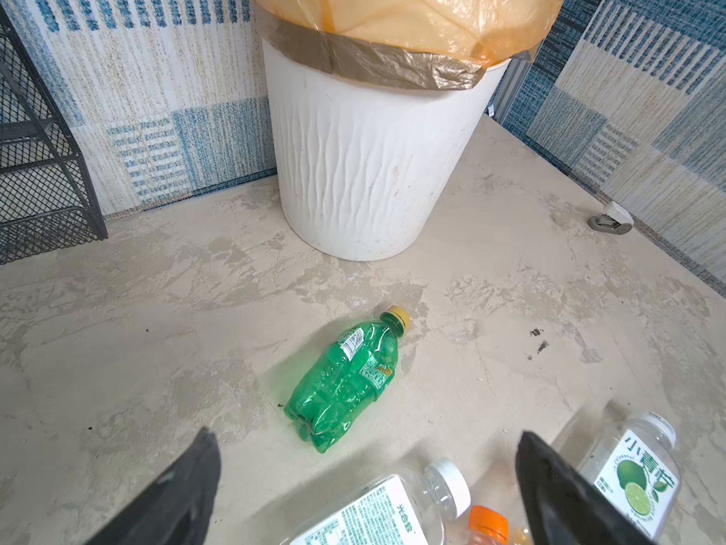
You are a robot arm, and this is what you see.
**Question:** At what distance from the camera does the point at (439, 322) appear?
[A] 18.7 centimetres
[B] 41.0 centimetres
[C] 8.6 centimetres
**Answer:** B

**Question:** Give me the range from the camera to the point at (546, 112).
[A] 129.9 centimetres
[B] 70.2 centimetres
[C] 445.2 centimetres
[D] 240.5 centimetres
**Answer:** B

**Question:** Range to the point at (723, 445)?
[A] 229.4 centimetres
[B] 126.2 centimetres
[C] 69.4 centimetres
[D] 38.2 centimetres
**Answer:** D

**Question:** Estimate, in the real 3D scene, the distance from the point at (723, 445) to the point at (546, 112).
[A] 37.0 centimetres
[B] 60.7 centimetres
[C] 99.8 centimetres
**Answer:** B

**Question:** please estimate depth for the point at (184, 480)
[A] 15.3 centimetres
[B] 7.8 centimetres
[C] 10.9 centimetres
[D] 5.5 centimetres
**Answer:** B

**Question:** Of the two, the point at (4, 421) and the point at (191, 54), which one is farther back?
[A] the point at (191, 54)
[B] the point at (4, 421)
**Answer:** A

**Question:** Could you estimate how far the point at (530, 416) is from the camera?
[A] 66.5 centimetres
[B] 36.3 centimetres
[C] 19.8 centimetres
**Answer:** B

